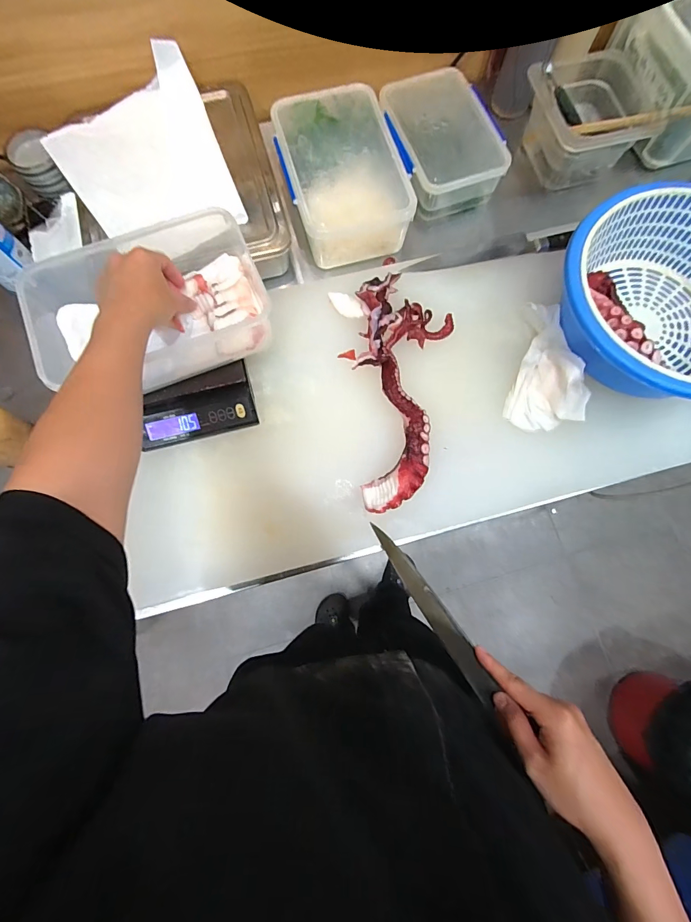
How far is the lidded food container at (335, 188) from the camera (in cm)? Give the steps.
Edges: (322, 90), (373, 259)
True size ≈ 26.5 cm
Apparent size = sqrt((373 - 322)^2 + (259 - 90)^2) = 177 px
Focal length ≈ 380 px
Distance = focal length * true size / apparent size = 380 * 26.5 / 177 = 56.9 cm
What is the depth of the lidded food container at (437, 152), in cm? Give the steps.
Edges: (424, 73), (474, 207)
True size ≈ 22.2 cm
Apparent size = sqrt((474 - 424)^2 + (207 - 73)^2) = 143 px
Distance = focal length * true size / apparent size = 380 * 22.2 / 143 = 59.0 cm
